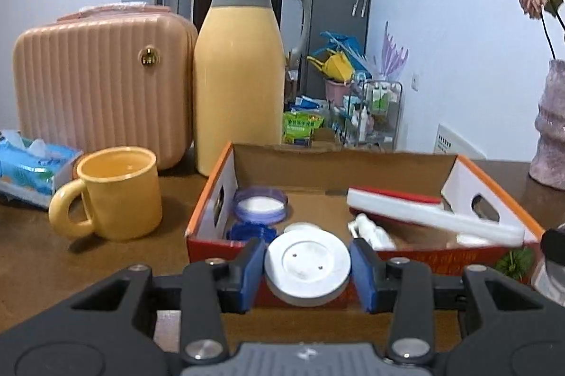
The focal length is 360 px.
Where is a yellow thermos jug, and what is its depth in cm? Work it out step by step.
Position in the image: (240, 86)
Endpoints: (192, 62), (285, 75)
Size in pixels = √((285 - 192)² + (75 - 62)²) = 94 px
True size ≈ 13.7 cm
Distance from the camera = focal length · true size / size in pixels = 360 · 13.7 / 94 = 52.5 cm
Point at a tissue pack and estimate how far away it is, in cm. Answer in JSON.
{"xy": [27, 169], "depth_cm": 35.3}
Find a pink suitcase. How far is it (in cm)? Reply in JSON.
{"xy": [103, 91], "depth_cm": 44.5}
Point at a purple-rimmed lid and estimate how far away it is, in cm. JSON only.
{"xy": [261, 205], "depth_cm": 44.5}
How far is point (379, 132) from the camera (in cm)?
218.9
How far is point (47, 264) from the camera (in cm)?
29.0
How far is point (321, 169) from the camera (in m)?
0.487
